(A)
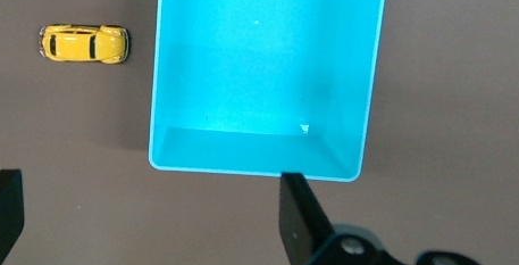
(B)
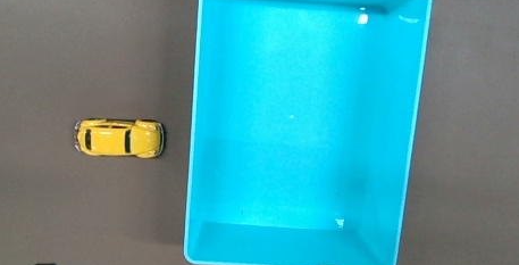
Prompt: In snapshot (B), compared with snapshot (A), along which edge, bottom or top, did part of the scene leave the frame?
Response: bottom

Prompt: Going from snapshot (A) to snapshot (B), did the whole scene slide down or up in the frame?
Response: down

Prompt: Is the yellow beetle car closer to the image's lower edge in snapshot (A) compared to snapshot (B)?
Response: no

